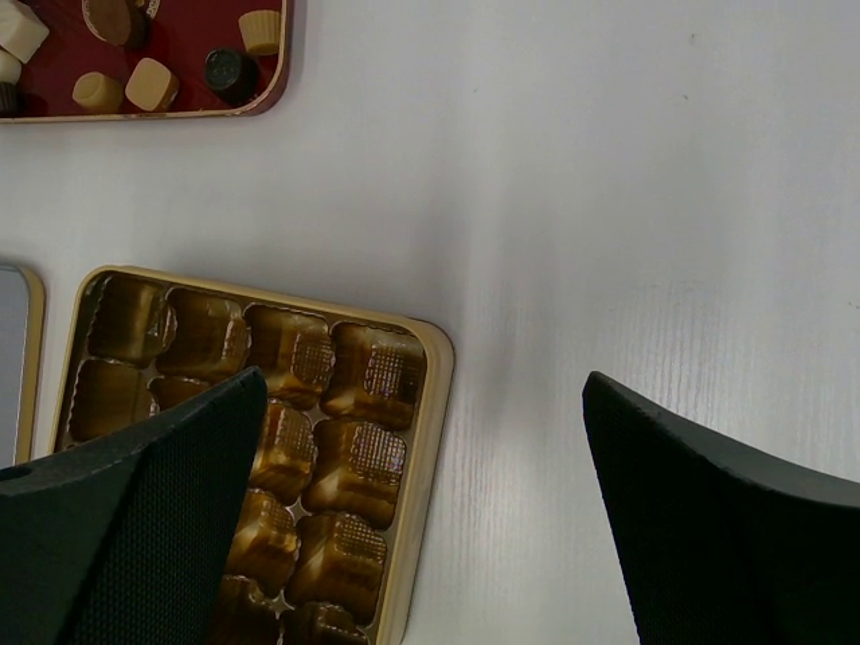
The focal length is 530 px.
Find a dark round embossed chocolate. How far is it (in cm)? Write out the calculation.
Position in the image: (231, 73)
Edge pixels: (219, 97), (241, 54)
Size in pixels = √((241 - 219)² + (97 - 54)²) = 48 px
Physical size ≈ 2.6 cm
Distance = focal length × physical size / size in pixels = 530 × 2.6 / 48 = 28.7 cm
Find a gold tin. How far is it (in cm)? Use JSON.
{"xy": [356, 376], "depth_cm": 25.9}
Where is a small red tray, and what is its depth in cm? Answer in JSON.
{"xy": [186, 27], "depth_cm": 30.3}
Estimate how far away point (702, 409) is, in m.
0.244
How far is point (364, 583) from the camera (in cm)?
25.1
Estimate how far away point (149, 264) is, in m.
0.308
